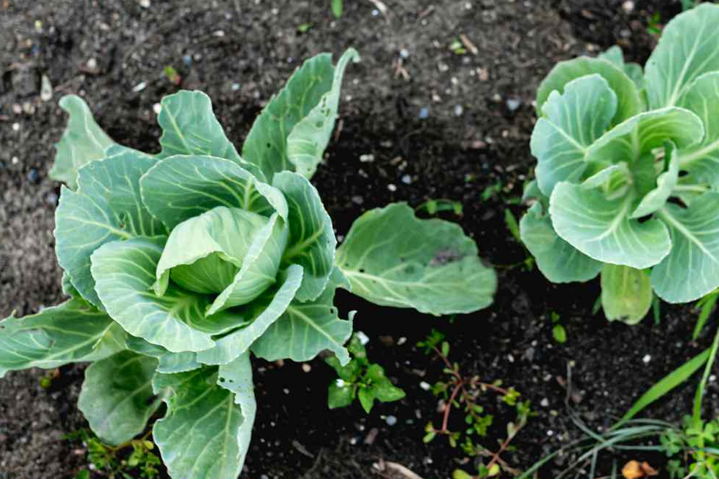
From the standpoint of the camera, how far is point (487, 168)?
9.59 feet

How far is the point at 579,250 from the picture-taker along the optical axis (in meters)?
2.48

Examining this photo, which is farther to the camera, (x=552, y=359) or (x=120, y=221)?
(x=552, y=359)

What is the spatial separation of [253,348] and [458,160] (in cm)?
100

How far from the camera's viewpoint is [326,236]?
2.16 metres

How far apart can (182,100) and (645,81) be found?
1308 mm

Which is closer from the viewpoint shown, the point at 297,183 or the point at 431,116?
the point at 297,183

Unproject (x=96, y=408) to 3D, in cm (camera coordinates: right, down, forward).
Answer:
(-70, 45, 242)

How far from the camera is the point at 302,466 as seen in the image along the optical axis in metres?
2.71

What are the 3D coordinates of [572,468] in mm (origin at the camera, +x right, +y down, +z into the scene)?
(660, 710, 2755)

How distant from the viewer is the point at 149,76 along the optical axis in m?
2.99

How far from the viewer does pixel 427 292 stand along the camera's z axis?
99.9 inches

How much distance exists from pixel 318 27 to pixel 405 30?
29cm

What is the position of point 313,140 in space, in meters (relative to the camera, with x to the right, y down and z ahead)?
(-0.12, -0.25, 2.29)

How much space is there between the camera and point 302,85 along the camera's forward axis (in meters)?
2.43

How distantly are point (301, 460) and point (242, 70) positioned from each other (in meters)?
1.27

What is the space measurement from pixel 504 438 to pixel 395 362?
1.35 feet

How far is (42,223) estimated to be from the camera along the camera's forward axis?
9.45ft

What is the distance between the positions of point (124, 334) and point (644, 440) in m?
1.63

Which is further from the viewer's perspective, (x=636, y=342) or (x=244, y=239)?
(x=636, y=342)

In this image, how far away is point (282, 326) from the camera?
2.35 m
